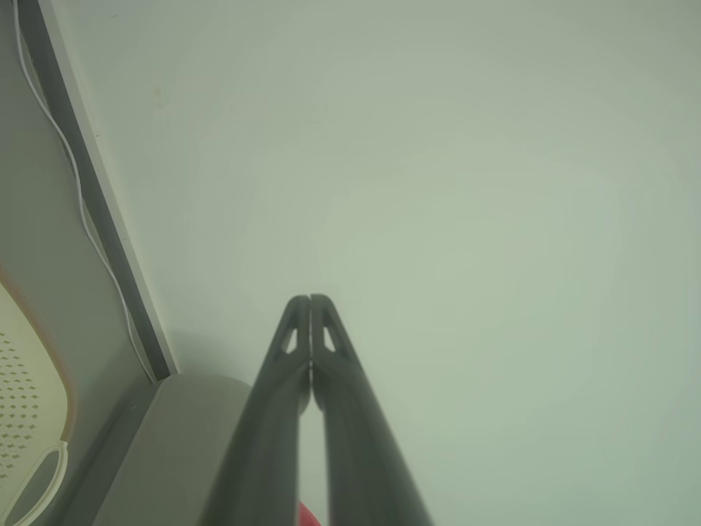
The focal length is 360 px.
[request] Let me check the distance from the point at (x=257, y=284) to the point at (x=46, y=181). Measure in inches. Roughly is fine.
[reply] 18 inches
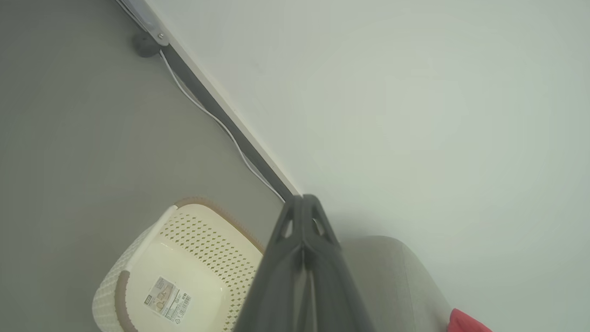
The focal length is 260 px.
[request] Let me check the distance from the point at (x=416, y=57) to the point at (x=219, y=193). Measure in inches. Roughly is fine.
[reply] 24 inches
